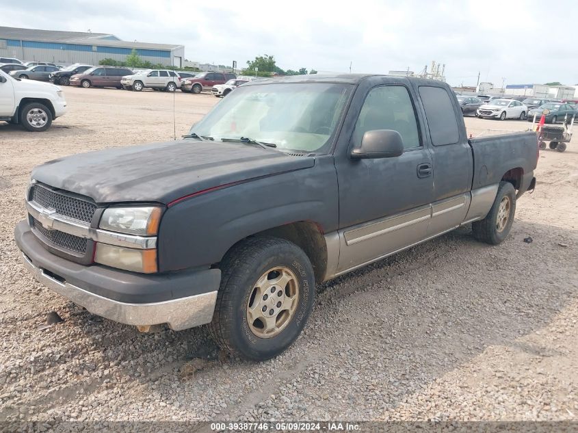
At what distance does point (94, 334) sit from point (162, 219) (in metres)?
1.35

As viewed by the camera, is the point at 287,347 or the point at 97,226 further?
the point at 287,347

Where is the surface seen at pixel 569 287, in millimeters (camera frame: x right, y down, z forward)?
(2756, 699, 4676)

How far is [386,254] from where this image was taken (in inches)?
162

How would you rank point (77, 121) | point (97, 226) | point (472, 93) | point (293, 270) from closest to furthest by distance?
point (97, 226) → point (293, 270) → point (77, 121) → point (472, 93)

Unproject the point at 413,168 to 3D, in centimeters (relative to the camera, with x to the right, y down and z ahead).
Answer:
(107, -41, 408)

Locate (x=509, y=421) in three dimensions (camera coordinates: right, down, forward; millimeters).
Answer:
(1275, 1184, 2754)

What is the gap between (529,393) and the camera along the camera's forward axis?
300 centimetres

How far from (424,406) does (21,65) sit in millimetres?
40339

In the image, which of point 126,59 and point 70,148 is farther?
point 126,59

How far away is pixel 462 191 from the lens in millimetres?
4801

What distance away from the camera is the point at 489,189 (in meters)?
5.26

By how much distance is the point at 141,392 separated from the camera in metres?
2.85

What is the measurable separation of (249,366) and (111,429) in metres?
0.93

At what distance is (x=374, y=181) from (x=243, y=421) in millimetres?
1969

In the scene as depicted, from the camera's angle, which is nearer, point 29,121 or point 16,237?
point 16,237

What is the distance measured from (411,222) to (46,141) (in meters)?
9.80

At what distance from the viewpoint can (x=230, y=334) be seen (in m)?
2.92

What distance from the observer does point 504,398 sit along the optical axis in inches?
116

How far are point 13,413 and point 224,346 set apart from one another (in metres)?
1.20

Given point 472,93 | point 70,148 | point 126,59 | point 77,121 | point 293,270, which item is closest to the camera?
point 293,270

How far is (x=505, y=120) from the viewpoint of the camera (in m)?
32.3

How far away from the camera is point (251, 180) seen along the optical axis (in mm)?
2939
